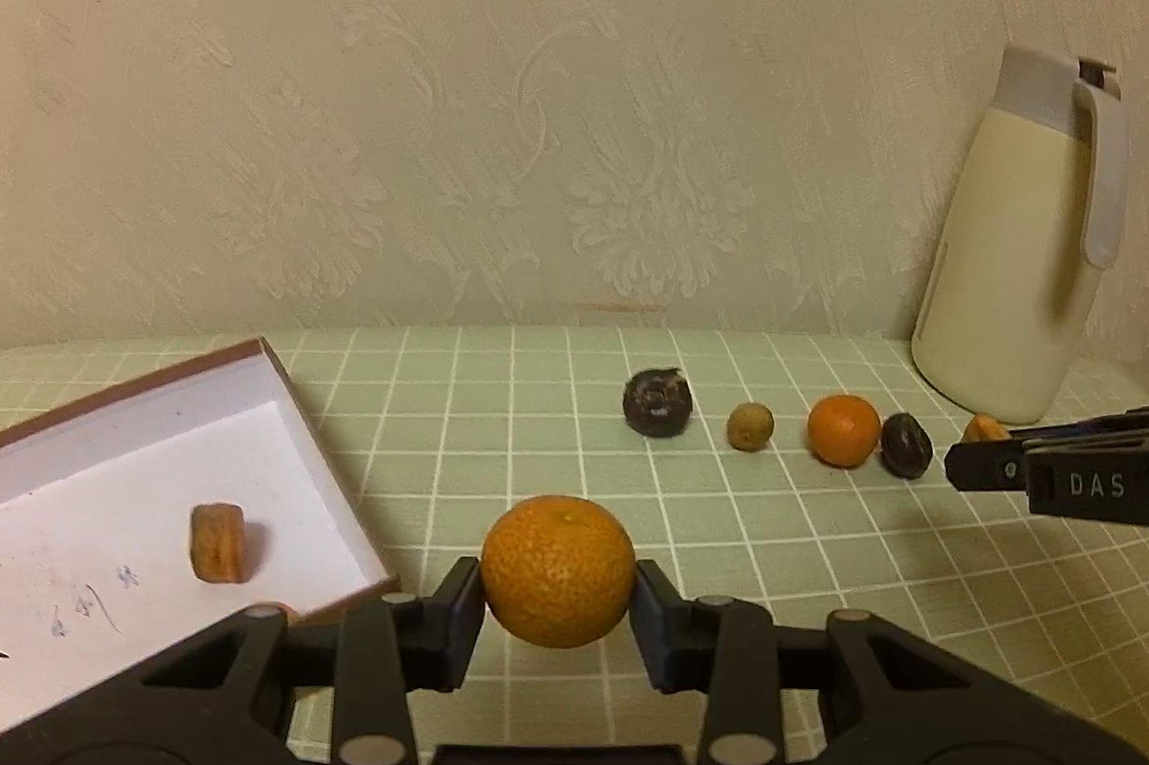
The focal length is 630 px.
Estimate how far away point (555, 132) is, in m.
0.391
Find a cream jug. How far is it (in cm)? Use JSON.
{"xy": [1014, 249], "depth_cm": 32.0}
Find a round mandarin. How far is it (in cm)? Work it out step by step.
Position in the image: (559, 571)
Opposite edges: (480, 572), (635, 572)
Size in pixels = 635 − 480 = 155 px
Actual size ≈ 3.5 cm
Distance from the camera = focal length × actual size ÷ size in pixels = 630 × 3.5 ÷ 155 = 14.2 cm
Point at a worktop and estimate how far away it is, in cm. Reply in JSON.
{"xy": [424, 401], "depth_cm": 36.7}
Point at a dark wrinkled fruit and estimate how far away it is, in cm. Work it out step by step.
Position in the image: (657, 403)
Opposite edges: (622, 403), (693, 403)
Size in pixels = 693 − 622 = 71 px
Actual size ≈ 4.0 cm
Distance from the camera = focal length × actual size ÷ size in pixels = 630 × 4.0 ÷ 71 = 35.5 cm
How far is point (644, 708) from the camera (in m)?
0.215
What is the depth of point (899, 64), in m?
0.359
